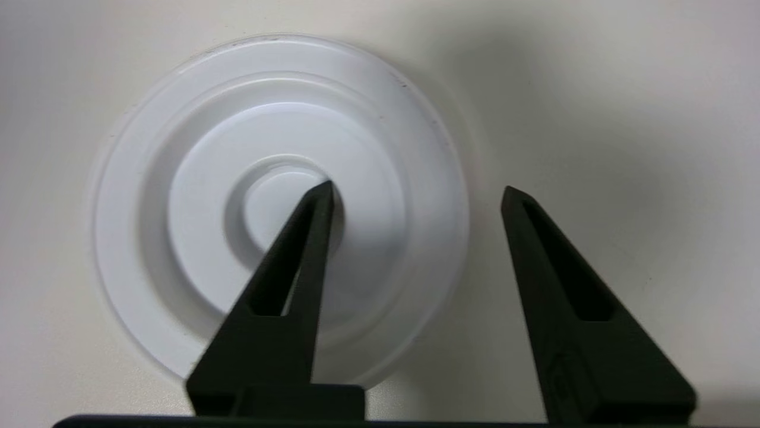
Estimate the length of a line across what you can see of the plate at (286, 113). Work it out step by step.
True size ≈ 13.0 cm
Opposite edges: (92, 199), (468, 217)
Apparent size = √((468 - 92)² + (217 - 199)²) = 376 px
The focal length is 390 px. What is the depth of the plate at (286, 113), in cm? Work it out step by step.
Distance from the camera = focal length · true size / apparent size = 390 · 13.0 / 376 = 13.5 cm
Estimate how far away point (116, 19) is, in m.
0.141
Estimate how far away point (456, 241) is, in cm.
13.3
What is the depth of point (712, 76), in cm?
16.2
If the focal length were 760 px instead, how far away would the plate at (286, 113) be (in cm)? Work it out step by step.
Distance from the camera = focal length · true size / apparent size = 760 · 13.0 / 376 = 26.3 cm
